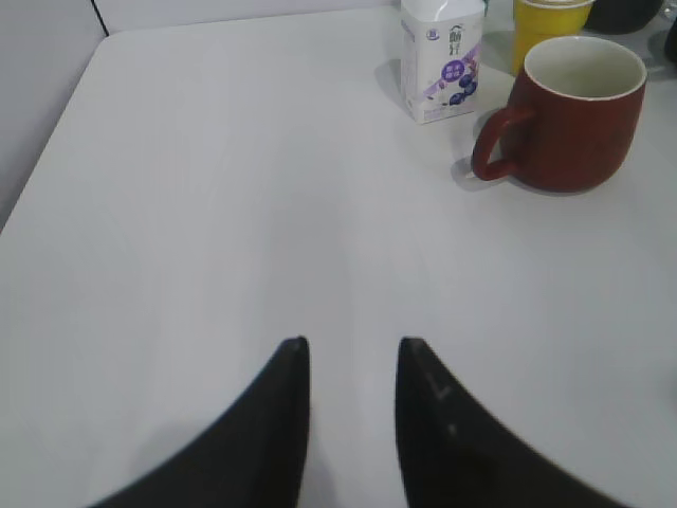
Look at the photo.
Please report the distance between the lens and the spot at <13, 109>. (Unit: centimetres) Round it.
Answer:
roughly 47 centimetres
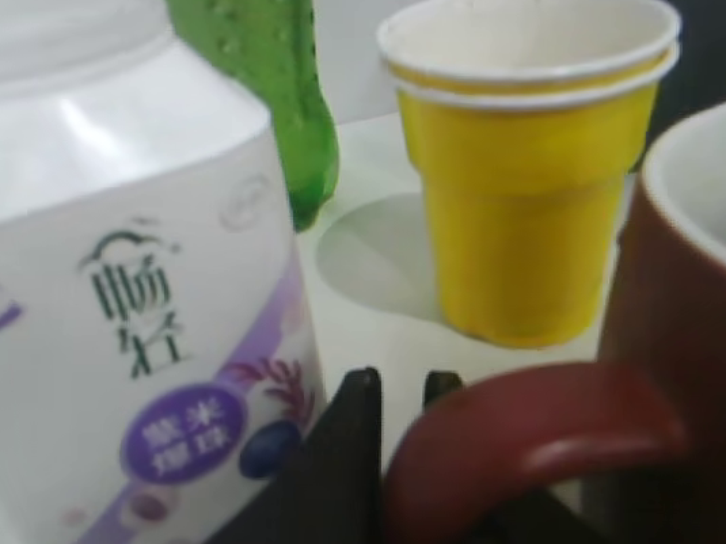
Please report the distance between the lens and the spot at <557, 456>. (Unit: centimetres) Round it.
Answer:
roughly 7 centimetres
